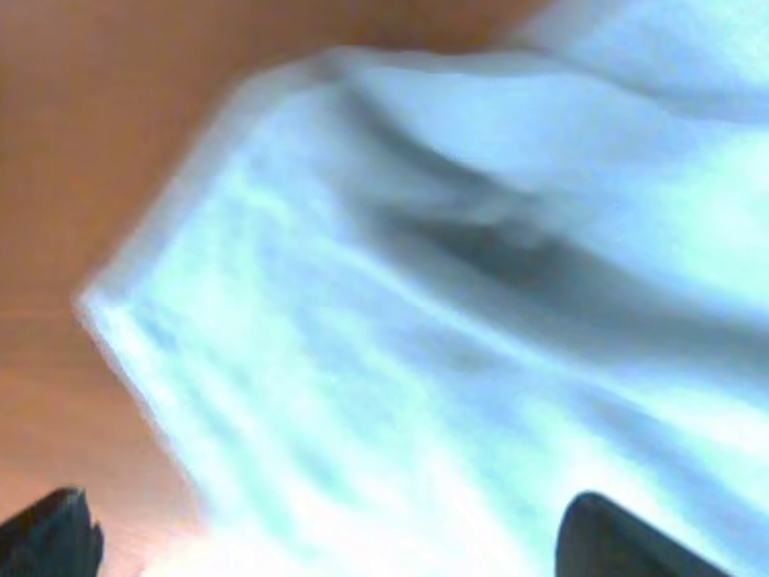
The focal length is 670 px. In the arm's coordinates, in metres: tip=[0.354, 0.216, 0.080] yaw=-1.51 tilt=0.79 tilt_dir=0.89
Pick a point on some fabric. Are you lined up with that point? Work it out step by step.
Fabric: pixel (532, 273)
Spot straight below the gripper: (541, 441)
Gap right in the image ≈ -0.001 m
Gap up in the image ≈ 0.042 m
Image right, in the arm's axes = (cos(yaw), sin(yaw)) = (cos(-1.51), sin(-1.51)) = (0.061, -0.998)
Image up, in the arm's axes = (-sin(yaw), cos(yaw)) = (0.998, 0.061)
Move = gap right × image right + gap up × image up = -0.001 × (0.061, -0.998) + 0.042 × (0.998, 0.061) = (0.042, 0.004) m
Target = tip + move = (0.354, 0.216) + (0.042, 0.004) = (0.396, 0.220) m
Distance to move = √(0.042² + 0.004²) = 0.042 m
Lined up (within 0.02 m)? 0.042 ≥ 0.02, so no
